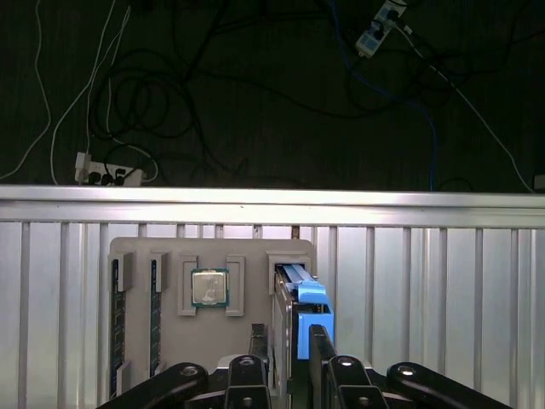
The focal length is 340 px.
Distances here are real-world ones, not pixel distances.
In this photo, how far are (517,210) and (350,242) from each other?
7.39 inches

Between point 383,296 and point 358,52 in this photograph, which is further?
point 358,52

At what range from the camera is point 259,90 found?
3.889ft

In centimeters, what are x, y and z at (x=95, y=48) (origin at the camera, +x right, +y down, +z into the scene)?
(-62.4, -56.8, 117.7)

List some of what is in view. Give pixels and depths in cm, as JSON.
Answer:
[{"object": "processor chip", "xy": [209, 289], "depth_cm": 33.1}, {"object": "grey holder", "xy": [171, 342], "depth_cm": 34.1}, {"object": "ribbed worktop", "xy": [426, 290], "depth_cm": 35.9}, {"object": "disk", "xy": [306, 294], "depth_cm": 19.3}]

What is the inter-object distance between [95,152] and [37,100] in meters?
0.280

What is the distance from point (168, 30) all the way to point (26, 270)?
1091 mm

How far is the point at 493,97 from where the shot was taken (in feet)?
4.015

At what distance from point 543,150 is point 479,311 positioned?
1.216 m

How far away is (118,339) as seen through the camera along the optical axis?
325 mm

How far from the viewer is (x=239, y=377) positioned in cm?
9.8

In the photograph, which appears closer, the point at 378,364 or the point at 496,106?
the point at 378,364

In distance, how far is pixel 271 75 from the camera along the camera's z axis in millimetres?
1187

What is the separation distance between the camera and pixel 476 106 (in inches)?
48.09

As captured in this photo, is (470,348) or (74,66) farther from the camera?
(74,66)

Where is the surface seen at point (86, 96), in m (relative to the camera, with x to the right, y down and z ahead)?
(-0.655, -0.395, 1.173)

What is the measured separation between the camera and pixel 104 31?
3.863 ft

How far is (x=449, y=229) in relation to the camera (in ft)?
1.182
